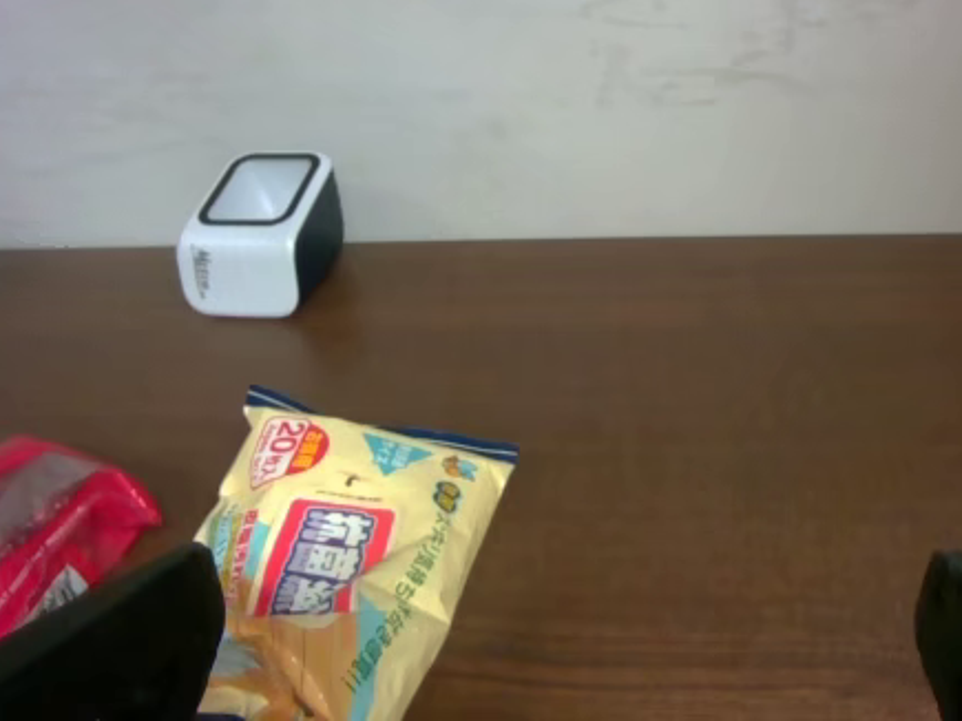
How far do I shift left or right to line up with the yellow snack bag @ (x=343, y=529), in cm? A rough figure will do. Left by 9 centimetres
Relative to the gripper, is the red snack packet on the left? Yes
Compute the distance along the gripper's forward axis from the finger tips to the red snack packet. Use cm. A rough figure will do. 16 centimetres
Distance of the yellow snack bag from the lens, in cm? A rough figure will do. 28 centimetres
